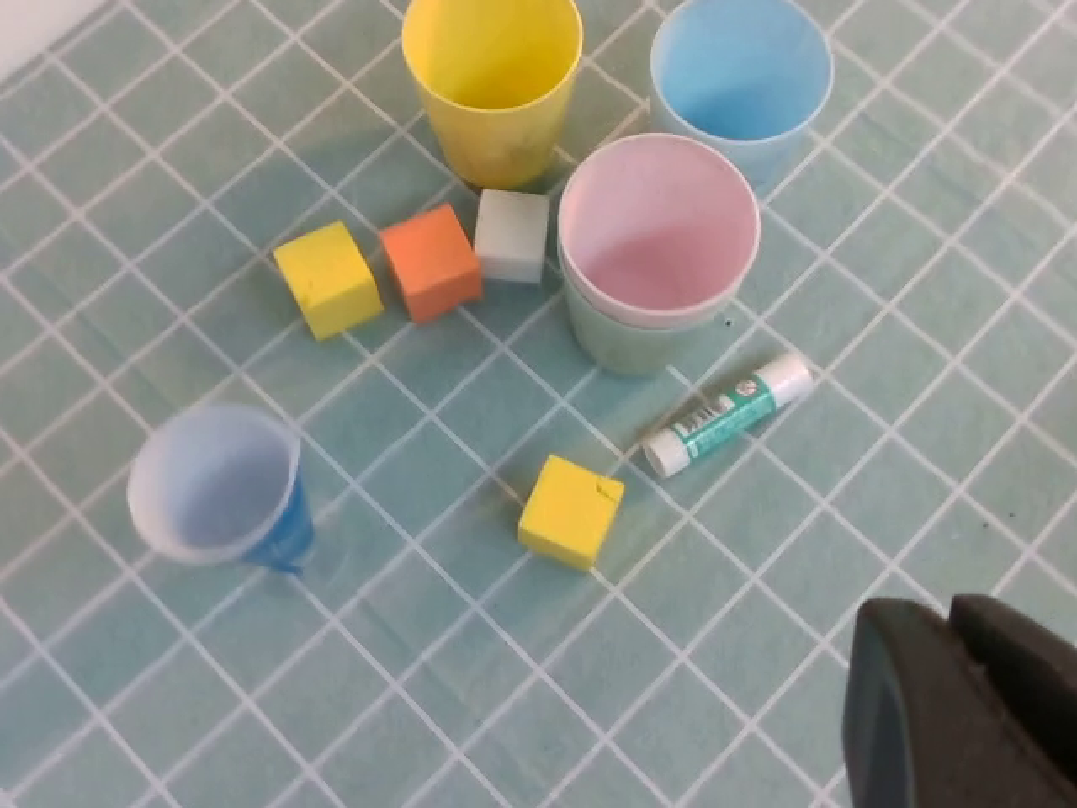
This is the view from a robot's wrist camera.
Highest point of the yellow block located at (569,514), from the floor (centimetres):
3.6
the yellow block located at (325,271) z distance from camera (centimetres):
45.9
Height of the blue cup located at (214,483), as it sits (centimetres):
12.6
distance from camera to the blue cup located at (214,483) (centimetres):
38.1
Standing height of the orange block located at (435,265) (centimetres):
3.8
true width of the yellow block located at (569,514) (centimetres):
3.5
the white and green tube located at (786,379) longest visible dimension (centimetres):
8.5
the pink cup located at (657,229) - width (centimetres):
7.7
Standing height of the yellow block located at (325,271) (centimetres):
3.6
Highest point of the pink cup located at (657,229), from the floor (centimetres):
10.5
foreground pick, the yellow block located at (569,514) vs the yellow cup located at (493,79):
yellow block
